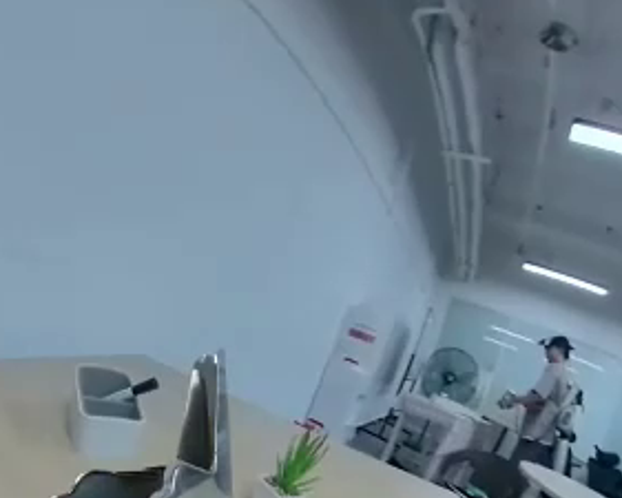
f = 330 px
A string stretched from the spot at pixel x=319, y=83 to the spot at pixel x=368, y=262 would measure 1.45 m.
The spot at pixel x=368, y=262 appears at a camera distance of 2.87 m.
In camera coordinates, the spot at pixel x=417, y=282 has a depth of 4.61 m.
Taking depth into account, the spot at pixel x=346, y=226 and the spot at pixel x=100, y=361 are 1.86 m apart.
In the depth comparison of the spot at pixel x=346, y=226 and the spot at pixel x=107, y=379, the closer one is the spot at pixel x=107, y=379.
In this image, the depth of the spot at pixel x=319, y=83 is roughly 1.85 m.
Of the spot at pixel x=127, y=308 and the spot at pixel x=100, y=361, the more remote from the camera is the spot at pixel x=127, y=308.
